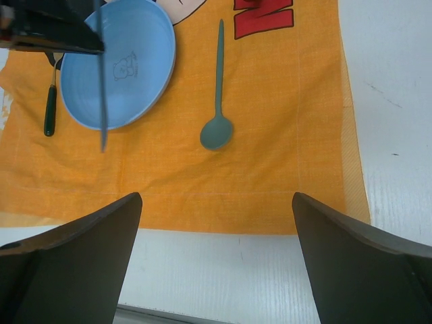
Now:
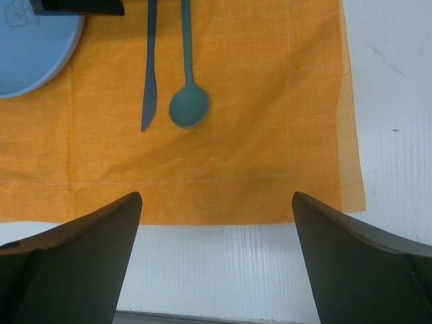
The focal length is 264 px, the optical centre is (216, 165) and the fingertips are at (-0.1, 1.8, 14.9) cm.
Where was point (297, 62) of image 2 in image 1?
[305, 97]
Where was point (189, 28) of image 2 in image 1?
[221, 74]
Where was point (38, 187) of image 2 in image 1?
[95, 195]
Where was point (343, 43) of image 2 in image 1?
[345, 82]
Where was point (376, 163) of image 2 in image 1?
[379, 184]
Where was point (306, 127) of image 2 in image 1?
[314, 151]
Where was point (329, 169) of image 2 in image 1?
[335, 187]
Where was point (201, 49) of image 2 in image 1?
[229, 89]
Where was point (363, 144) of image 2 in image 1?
[366, 166]
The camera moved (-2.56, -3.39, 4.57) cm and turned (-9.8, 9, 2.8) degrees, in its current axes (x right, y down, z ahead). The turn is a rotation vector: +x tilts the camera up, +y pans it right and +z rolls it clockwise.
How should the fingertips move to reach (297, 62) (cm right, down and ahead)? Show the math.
Same point in image 1: (305, 97)
Lens distortion: small
Without the rotation = (305, 97) rotated by (9.8, -9, -2.8) degrees = (260, 46)
Parallax in x = 260 − 297 = -37 px
Pixels from centre = 260 − 216 = 44 px
Depth = (focal length × move right − pixels from centre × move ahead) / parallax = (264 × (-2.56) − 44 × 4.57) / (-37) = (-675.84 − 201.08) / (-37) = -876.92 / (-37) = 23.7 cm
Right of the camera = (x − centre x) × depth / focal length = (297 − 216) × 23.7 / 264 = 7.3 cm
Down from the camera = (y − centre y) × depth / focal length = (62 − 165) × 23.7 / 264 = -9.2 cm
From the fingertips = (right, down, depth) − fingertips = (7.3, -9.2, 23.7) − (-0.1, 1.8, 14.9) = (7.4, -11.0, 8.8) cm
If I closed now, would that point be between the fingertips? no
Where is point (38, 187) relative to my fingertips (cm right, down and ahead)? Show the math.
Same point in image 1: (95, 195)
Lens distortion: small
Without the rotation = (95, 195) rotated by (9.8, -9, -2.8) degrees = (42, 158)
Parallax in y = 158 − 187 = -29 px
Pixels from centre = 158 − 165 = -7 px
Depth = (focal length × move down − pixels from centre × move ahead) / parallax = (264 × (-3.39) − (-7) × 4.57) / (-29) = (-894.96 − (-31.99)) / (-29) = -862.97 / (-29) = 29.8 cm
Right of the camera ≈ -20.4 cm
Down from the camera ≈ 2.5 cm
From the fingertips = (right, down, depth) − fingertips = (-20.4, 2.5, 29.8) − (-0.1, 1.8, 14.9) = (-20.3, 0.7, 14.9) cm
If I closed now, would that point be between the fingertips? no
